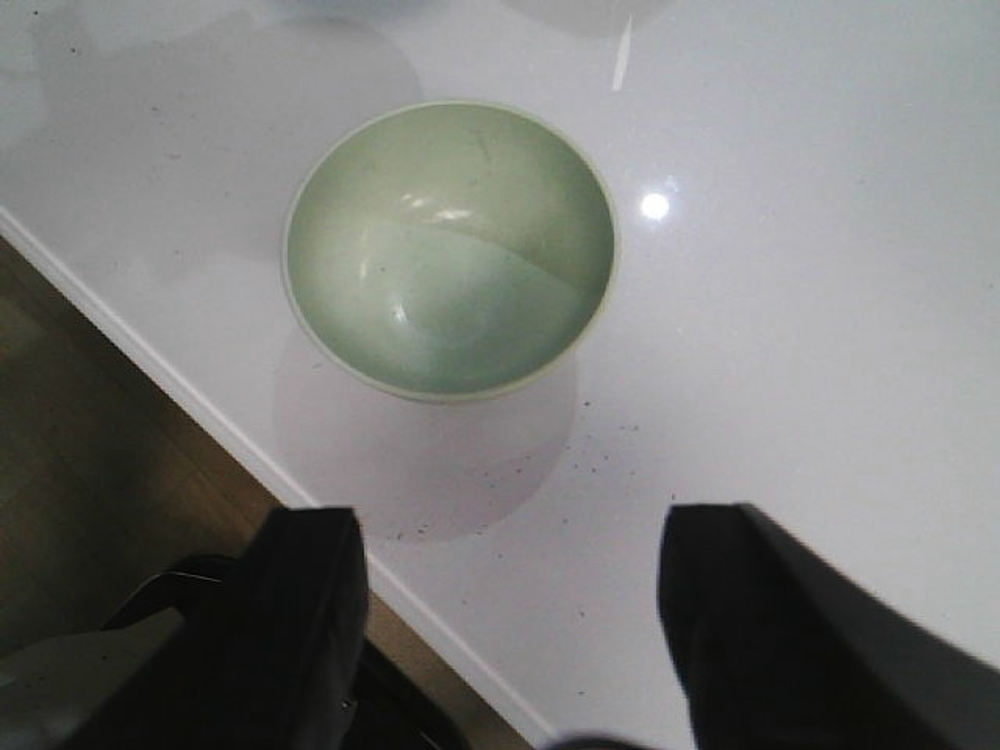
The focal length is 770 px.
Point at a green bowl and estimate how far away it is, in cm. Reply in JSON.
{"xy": [449, 238], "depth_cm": 35.0}
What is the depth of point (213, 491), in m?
1.015
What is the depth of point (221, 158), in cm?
38.9
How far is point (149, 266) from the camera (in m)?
0.370
